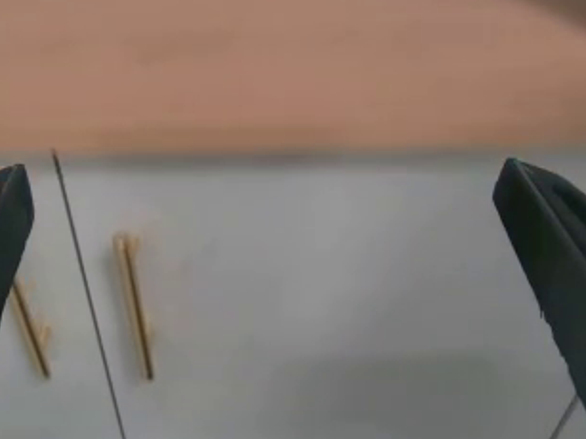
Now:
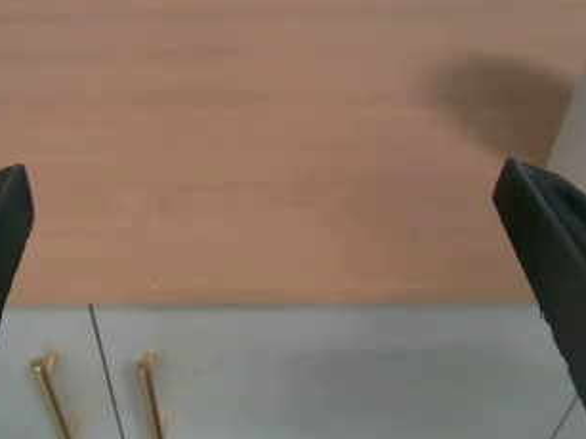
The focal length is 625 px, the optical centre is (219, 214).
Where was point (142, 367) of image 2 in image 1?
[122, 252]
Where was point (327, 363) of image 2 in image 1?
[342, 243]
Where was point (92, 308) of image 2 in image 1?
[58, 158]
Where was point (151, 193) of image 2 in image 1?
[132, 44]
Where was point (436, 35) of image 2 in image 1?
out of view
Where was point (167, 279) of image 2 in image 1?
[146, 116]
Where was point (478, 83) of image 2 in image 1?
out of view
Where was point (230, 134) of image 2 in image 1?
out of view
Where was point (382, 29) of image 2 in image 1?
out of view
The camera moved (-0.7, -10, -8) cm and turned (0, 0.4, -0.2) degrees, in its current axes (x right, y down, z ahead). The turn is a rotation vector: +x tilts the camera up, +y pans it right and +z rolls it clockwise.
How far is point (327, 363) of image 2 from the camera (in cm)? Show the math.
Match in image 1: (342, 243)
Lens distortion: small
Without the rotation = (342, 243) rotated by (0, -0.4, 0.2) degrees = (337, 243)
Shift in y = 243 - 363 = -120 px
Pixels from centre = 243 - 214 = 29 px
Depth = (focal length * move down - pixels from centre * move ahead) / shift = (625 * (-10) - 29 * (-8)) / (-120) = (-6250 - (-232)) / (-120) = -6018 / (-120) = 50.1 cm
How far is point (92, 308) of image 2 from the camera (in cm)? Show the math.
Match in image 1: (58, 158)
Lens distortion: small
Without the rotation = (58, 158) rotated by (0, -0.4, 0.2) degrees = (54, 157)
Shift in y = 157 - 308 = -151 px
Pixels from centre = 157 - 214 = -57 px
Depth = (focal length * move down - pixels from centre * move ahead) / shift = (625 * (-10) - (-57) * (-8)) / (-151) = (-6250 - 456) / (-151) = -6706 / (-151) = 44.4 cm
